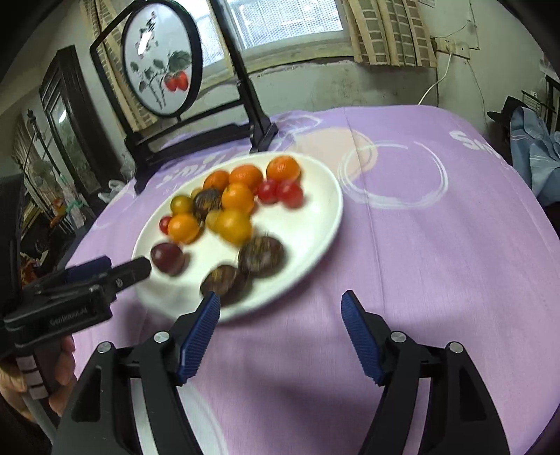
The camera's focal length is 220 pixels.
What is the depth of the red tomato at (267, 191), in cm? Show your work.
Real size ≈ 2.8 cm
Edges: (267, 180), (267, 204)
Size in the image = 204 - 180 = 24 px
Distance from the camera = focal length · real size / size in the image = 220 · 2.8 / 24 = 25.7 cm
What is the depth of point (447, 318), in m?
0.12
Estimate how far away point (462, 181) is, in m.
0.19
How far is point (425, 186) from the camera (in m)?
0.20
